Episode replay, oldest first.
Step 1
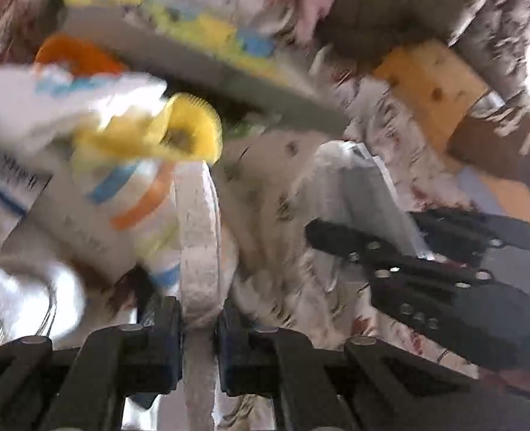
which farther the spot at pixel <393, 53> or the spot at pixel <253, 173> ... spot at pixel <393, 53>
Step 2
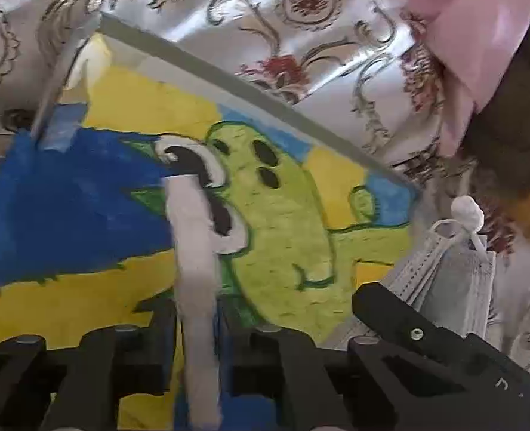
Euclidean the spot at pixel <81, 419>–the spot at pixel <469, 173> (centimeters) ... 62.6
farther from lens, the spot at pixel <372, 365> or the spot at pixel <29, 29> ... spot at pixel <29, 29>
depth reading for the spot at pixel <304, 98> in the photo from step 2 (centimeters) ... 37.7
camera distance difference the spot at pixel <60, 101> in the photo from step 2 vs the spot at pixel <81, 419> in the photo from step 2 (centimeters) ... 15.2
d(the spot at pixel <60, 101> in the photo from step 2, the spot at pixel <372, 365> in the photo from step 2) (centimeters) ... 20.4
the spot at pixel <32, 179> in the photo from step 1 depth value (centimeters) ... 23.2
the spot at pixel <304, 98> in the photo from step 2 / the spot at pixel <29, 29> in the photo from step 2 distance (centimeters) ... 23.0
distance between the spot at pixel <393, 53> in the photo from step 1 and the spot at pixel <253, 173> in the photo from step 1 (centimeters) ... 68.5
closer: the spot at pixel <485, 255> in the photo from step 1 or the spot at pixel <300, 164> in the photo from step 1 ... spot at pixel <485, 255> in the photo from step 1
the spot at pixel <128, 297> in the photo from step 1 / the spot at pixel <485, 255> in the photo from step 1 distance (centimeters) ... 21.7
